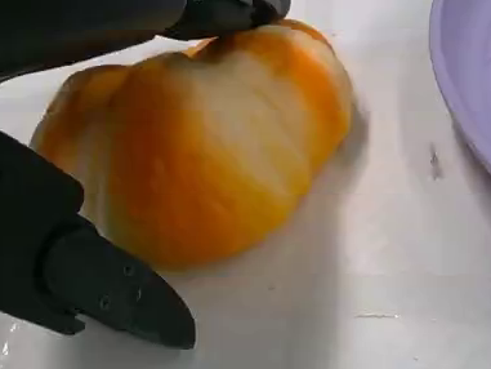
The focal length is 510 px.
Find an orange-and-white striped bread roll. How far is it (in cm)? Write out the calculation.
Pixel: (201, 155)
Opposite edges: (176, 52), (226, 258)
Size in pixels = sqrt((226 - 176)^2 + (258 - 52)^2) = 212 px
Real size: about 5.6 cm
Distance from the camera = focal length * real size / size in pixels = 510 * 5.6 / 212 = 13.5 cm
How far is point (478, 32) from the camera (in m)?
0.155
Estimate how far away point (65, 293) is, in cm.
9.4
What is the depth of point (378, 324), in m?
0.123
